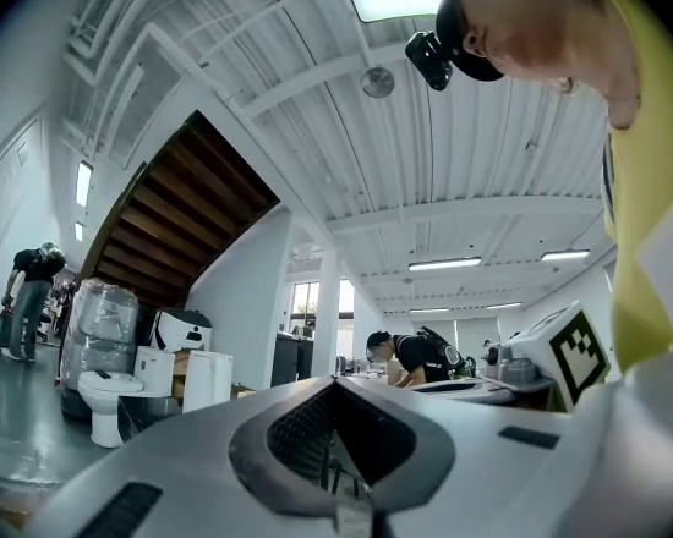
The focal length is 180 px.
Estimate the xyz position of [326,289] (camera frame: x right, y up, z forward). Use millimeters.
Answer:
(-145, -281, 2559)

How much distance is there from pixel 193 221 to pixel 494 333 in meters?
6.614

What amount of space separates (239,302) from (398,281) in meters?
3.134

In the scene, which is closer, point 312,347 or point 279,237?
point 279,237

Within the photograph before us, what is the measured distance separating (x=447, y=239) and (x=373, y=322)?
2.689 m

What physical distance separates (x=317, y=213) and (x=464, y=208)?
1.820 meters

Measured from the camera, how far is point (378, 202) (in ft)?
7.522

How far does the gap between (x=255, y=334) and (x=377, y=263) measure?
9.012 ft

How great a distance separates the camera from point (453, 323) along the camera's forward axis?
4381 mm

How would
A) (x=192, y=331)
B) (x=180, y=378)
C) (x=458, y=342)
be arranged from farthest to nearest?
(x=458, y=342), (x=192, y=331), (x=180, y=378)

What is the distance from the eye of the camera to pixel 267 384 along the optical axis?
1388 mm

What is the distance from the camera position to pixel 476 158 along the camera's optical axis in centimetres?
152.1

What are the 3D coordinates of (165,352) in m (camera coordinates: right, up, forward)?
(-1.307, -0.615, 1.019)

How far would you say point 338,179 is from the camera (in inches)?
79.29

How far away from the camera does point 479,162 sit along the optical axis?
5.085 feet

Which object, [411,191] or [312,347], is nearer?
[411,191]

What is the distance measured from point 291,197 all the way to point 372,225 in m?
1.062

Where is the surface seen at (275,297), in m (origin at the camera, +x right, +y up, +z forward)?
(-0.578, -0.271, 1.697)

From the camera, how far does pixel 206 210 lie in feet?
5.809

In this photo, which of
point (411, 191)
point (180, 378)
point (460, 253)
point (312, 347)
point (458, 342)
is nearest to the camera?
point (180, 378)

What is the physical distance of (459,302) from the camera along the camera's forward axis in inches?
159.34

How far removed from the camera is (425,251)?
124.48 inches

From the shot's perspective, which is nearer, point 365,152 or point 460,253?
point 365,152
